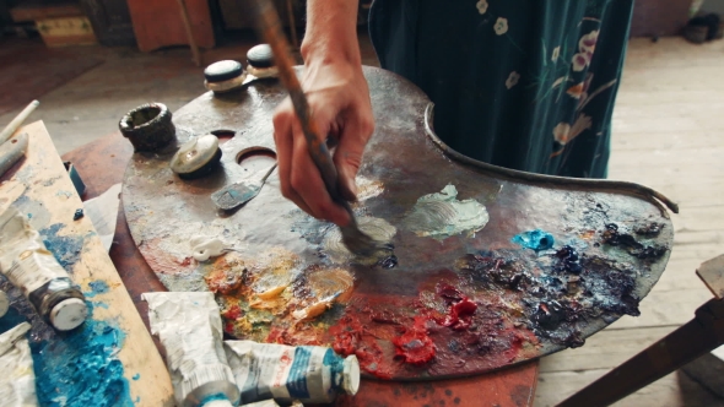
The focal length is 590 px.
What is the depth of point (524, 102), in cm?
70.1
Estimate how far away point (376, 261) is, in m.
0.538
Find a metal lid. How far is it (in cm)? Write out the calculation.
Position in the image: (194, 155)
Endpoints: (172, 169), (217, 139)
Span in the image = √((217 - 172)² + (169 - 139)²) = 54 px
True span ≈ 6.0 cm
Distance from the camera = focal length · true span / span in the image = 590 · 6.0 / 54 = 65.6 cm
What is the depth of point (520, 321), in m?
0.482
